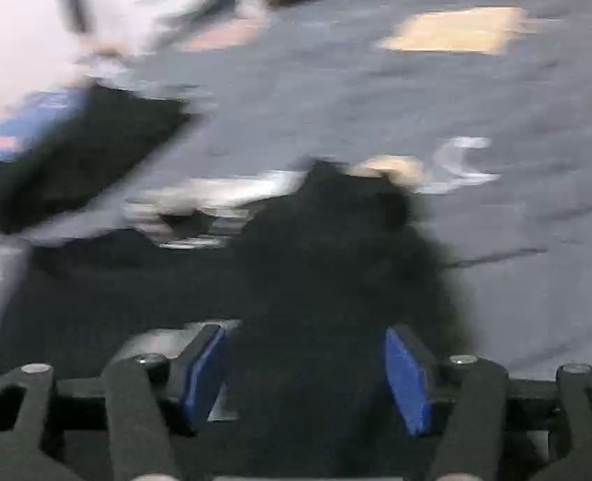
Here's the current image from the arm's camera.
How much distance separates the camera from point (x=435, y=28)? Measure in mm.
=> 722 mm
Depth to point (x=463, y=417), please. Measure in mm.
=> 76 mm
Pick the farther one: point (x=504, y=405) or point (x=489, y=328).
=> Point (x=489, y=328)
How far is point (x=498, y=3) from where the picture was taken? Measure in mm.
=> 731 mm
